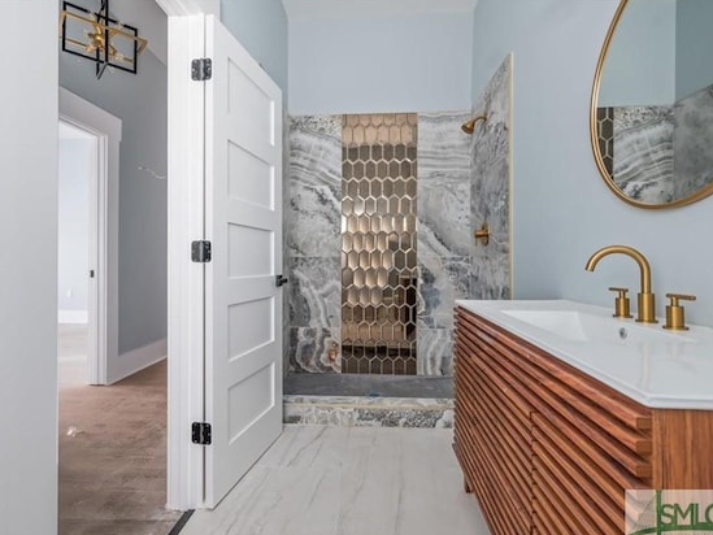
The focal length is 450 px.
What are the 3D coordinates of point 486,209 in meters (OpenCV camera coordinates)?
(0.83, -0.37, 2.92)

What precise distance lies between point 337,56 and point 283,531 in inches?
123

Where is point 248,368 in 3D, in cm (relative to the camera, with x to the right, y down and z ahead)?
(-51, 48, 214)

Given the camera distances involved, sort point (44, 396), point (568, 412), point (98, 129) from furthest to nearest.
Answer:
point (98, 129), point (44, 396), point (568, 412)

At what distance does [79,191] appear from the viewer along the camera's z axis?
6.34m

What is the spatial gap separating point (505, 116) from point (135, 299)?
10.6 feet

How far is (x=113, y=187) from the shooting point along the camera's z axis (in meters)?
3.54

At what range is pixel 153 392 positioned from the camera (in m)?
3.22

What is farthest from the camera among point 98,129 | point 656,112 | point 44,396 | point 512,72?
point 98,129

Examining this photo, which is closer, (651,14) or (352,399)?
(651,14)

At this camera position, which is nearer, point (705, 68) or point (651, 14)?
point (705, 68)

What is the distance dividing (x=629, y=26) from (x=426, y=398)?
2.12m

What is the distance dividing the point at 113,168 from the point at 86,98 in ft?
1.89

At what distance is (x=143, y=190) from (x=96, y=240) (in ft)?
2.42

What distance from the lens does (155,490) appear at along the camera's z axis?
189cm

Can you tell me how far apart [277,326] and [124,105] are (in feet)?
8.08

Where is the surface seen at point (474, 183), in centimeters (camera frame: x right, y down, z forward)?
(83, -59, 323)

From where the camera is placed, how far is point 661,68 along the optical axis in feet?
4.04

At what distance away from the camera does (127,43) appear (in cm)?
352

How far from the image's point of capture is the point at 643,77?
1306mm

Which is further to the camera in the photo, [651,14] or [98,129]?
[98,129]

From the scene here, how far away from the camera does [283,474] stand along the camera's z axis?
6.89 ft

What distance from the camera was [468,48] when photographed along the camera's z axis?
339cm
